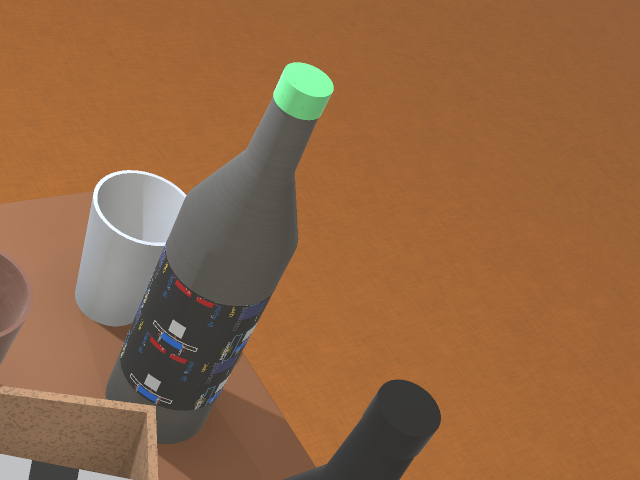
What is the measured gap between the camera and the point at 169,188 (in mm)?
843

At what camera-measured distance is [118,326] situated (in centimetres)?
86.2

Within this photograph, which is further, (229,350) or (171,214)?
(171,214)

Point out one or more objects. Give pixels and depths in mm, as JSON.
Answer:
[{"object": "cup", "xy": [120, 255], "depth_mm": 799}]

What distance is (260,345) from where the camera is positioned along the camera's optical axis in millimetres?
1800

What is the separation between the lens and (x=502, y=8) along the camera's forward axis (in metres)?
2.981

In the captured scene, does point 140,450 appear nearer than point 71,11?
Yes

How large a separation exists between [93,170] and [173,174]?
146 mm

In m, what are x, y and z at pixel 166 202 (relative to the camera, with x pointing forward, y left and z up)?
(0.849, 0.114, 0.028)

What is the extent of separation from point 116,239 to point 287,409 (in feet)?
3.208

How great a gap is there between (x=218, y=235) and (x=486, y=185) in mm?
1739

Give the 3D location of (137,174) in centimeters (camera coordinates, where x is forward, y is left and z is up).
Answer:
(83.7, 13.4, 4.8)

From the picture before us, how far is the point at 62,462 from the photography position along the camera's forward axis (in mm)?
747

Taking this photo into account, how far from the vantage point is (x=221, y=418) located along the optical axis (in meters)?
0.838

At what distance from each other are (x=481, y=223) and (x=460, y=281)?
20.0cm

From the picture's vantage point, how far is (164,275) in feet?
2.359

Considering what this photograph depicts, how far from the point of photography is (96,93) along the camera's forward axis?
6.850 ft

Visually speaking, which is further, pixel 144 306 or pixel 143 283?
pixel 143 283
